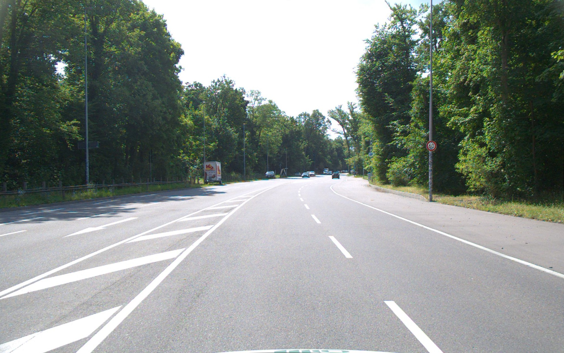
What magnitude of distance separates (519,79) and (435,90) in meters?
8.79

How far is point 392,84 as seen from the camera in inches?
1908

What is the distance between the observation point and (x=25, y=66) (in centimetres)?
2819

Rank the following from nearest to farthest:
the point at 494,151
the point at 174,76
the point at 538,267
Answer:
the point at 538,267 → the point at 494,151 → the point at 174,76

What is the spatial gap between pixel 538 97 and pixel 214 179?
3398cm

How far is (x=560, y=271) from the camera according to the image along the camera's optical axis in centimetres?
774

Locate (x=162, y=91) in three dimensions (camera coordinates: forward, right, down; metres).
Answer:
(42.18, -11.07, -6.95)

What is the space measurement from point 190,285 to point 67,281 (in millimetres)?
1788

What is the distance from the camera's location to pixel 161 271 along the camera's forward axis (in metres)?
7.36

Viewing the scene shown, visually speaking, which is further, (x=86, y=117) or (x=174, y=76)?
(x=174, y=76)

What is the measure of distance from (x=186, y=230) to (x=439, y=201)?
714 inches

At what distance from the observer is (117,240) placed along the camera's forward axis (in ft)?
34.3

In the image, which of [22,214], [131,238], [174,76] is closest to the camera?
[131,238]

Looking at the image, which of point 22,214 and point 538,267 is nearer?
point 538,267

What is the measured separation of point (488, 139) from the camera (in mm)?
22910

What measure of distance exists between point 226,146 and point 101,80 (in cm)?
4113

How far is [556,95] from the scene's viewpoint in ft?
65.2

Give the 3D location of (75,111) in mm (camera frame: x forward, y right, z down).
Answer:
(34982, -15561, -4338)

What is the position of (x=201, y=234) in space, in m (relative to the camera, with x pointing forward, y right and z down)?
(11.77, -2.10, 1.43)

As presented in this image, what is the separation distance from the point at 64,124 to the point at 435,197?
78.5ft

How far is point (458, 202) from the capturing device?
24830mm

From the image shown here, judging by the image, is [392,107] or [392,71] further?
[392,107]

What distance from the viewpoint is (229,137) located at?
75.5 m
